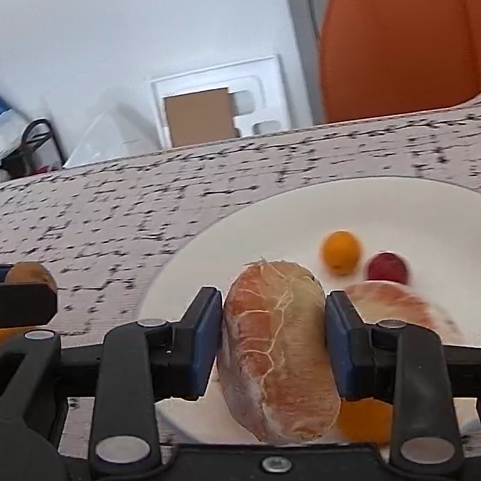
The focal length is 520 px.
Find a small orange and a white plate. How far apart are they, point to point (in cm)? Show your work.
Small orange: at (340, 251), depth ~ 29.0 cm
White plate: at (479, 264), depth ~ 25.7 cm
Difference across the image ~ 7.1 cm
Depth difference = 29.0 - 25.7 = 3.3 cm
Distance = sqrt(difference across the image**2 + depth difference**2) = sqrt(7.1**2 + 3.3**2) = 7.8 cm
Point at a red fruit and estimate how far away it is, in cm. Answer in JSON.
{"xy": [387, 267], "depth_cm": 26.7}
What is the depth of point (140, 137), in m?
1.799
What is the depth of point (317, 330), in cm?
12.2
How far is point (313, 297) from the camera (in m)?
0.129
